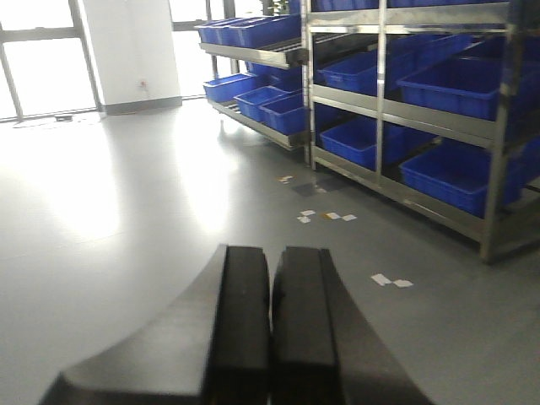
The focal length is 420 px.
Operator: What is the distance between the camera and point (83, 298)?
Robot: Estimated at 1601mm.
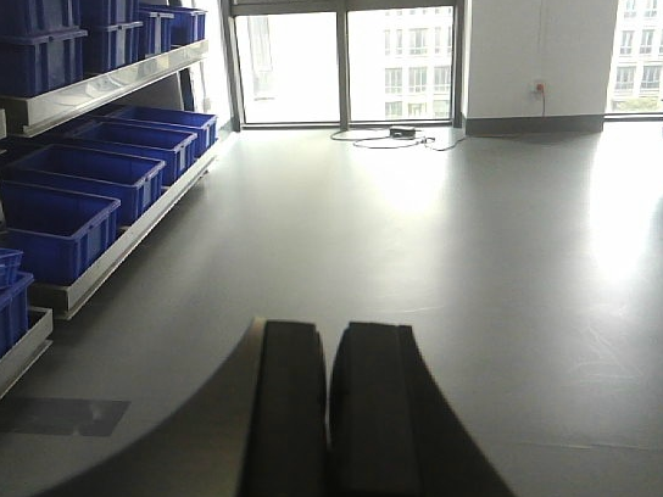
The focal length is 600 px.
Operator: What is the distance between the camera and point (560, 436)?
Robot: Estimated at 1472mm.
